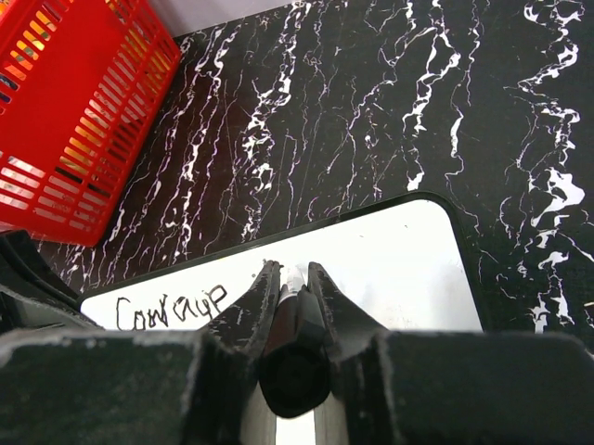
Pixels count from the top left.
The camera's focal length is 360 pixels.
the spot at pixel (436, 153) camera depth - 37.2 centimeters.
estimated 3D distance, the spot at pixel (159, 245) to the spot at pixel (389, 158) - 31.7 centimeters.
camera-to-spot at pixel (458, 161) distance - 35.8 centimeters.
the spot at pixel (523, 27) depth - 39.0 centimeters.
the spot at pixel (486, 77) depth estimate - 38.3 centimeters.
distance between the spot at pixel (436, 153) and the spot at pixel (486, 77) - 10.3 centimeters.
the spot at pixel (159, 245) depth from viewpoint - 48.8 centimeters.
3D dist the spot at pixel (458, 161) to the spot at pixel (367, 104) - 13.7 centimeters.
